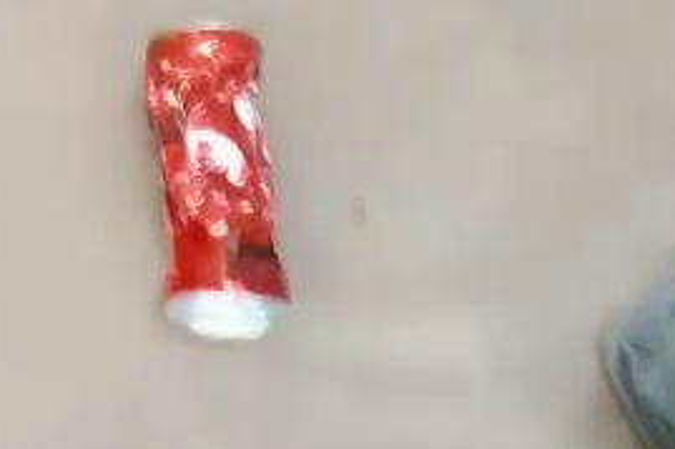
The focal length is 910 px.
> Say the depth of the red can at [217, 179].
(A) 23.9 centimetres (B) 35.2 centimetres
B
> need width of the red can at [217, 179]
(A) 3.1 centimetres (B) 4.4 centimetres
B
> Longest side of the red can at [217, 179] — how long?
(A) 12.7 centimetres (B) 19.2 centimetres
A
